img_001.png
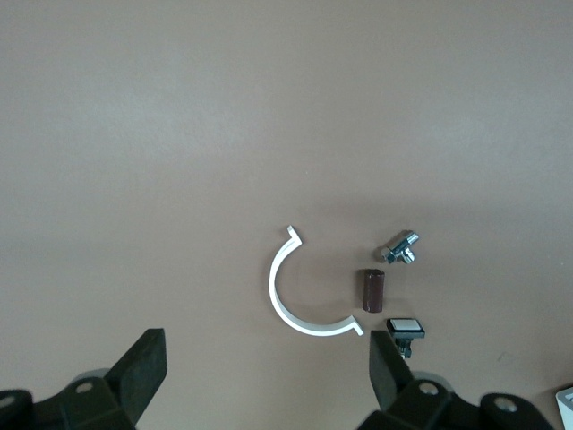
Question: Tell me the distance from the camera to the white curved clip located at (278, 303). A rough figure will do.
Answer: 53 cm

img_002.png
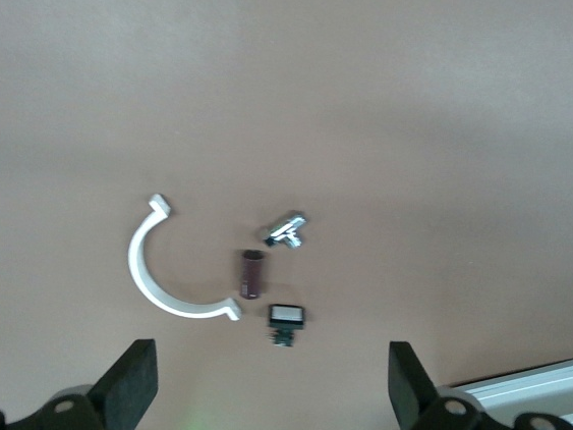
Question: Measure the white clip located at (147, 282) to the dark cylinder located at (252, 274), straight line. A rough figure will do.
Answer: 14 cm

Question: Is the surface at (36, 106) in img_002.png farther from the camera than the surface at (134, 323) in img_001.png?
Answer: no

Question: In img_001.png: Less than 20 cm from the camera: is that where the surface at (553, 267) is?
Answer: no

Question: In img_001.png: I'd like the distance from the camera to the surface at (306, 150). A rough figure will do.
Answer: 51 cm

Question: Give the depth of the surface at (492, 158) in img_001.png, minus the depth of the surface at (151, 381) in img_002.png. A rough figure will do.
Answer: 36 cm

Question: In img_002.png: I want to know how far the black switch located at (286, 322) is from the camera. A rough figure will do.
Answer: 54 cm

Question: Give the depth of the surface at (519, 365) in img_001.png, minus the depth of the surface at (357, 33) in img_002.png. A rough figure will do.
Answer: 13 cm

